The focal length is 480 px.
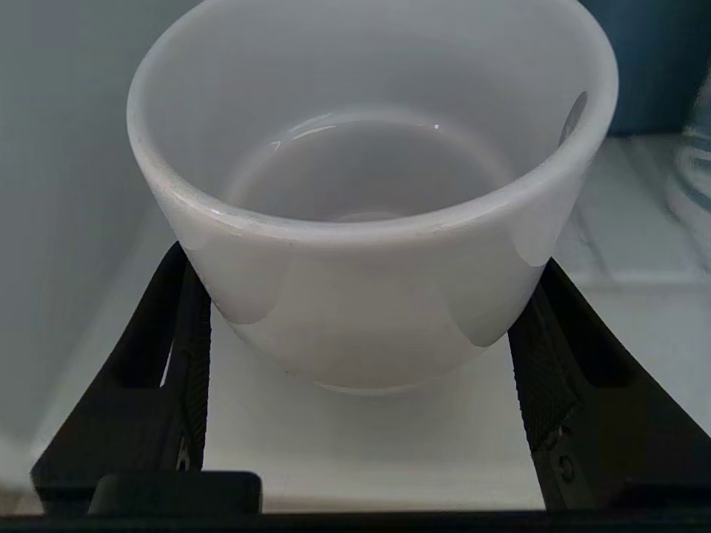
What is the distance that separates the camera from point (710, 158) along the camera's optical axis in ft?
0.512

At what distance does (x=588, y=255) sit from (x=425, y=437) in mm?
85

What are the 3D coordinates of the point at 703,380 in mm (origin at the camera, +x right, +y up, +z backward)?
(97, -32, -142)

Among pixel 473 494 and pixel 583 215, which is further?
pixel 583 215

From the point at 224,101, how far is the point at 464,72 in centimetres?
5.7

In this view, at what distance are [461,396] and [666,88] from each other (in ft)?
0.457

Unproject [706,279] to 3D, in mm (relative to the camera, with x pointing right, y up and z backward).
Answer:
(111, -4, -161)

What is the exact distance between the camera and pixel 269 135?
0.406ft

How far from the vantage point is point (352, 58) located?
0.384ft

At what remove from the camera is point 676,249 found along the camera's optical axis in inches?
6.61

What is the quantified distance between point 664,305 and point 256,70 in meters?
0.140

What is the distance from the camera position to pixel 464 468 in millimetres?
135

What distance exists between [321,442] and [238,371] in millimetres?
37

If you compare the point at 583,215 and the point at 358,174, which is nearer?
the point at 358,174

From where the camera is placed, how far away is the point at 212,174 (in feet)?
0.365

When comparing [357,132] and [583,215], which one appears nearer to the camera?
[357,132]

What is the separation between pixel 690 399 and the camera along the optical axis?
0.461 ft

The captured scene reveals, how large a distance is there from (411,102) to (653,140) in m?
0.126

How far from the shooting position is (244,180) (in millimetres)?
121

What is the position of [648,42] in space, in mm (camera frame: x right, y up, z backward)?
(100, 77, -173)

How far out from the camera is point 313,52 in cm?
11.5
